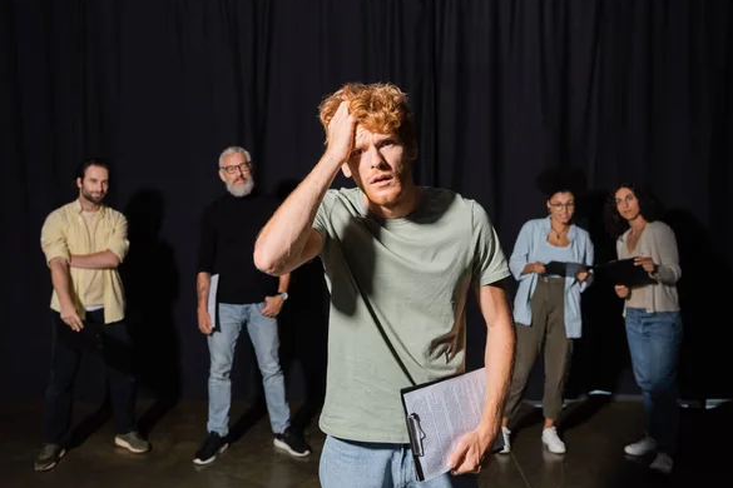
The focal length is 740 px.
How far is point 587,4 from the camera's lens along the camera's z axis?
15.4 feet

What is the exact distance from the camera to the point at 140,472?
3743 mm

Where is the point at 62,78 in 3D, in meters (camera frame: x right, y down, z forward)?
(-1.98, -1.08, 4.79)

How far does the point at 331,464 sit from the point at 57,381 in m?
2.78

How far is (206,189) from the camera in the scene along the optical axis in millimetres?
4768

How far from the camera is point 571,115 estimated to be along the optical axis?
474cm

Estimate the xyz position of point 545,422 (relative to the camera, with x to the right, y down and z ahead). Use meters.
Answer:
(1.01, 1.00, 4.14)

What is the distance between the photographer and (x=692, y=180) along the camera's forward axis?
4786mm

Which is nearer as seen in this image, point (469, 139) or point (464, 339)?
point (464, 339)

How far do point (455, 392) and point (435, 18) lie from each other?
12.2ft

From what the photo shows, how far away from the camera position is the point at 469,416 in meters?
1.43

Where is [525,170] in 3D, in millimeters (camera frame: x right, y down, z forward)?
(1028, -473, 4766)

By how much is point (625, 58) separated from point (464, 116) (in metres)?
1.09

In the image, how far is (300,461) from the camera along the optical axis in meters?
3.88

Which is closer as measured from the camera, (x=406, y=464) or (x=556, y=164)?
(x=406, y=464)

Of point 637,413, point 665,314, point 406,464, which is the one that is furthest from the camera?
point 637,413

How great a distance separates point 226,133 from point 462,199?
3508 mm

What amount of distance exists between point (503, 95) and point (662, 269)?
1652mm

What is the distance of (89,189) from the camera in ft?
12.3

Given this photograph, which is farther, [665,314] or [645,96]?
[645,96]

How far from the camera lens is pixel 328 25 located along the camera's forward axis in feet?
15.4

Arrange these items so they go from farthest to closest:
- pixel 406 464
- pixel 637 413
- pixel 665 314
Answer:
pixel 637 413 → pixel 665 314 → pixel 406 464

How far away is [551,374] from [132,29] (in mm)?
3345
